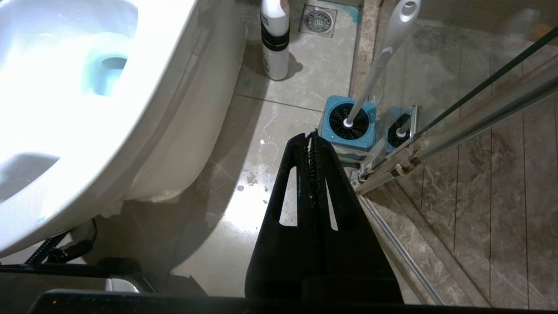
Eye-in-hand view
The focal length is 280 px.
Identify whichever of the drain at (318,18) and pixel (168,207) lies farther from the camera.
the drain at (318,18)
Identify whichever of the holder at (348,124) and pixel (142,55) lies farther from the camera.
the holder at (348,124)
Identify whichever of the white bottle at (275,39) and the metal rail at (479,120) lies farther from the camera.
the white bottle
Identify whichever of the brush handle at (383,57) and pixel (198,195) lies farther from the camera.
pixel (198,195)
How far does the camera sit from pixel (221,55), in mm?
approx. 621 mm
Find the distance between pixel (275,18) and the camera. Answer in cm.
approx. 54.0 cm
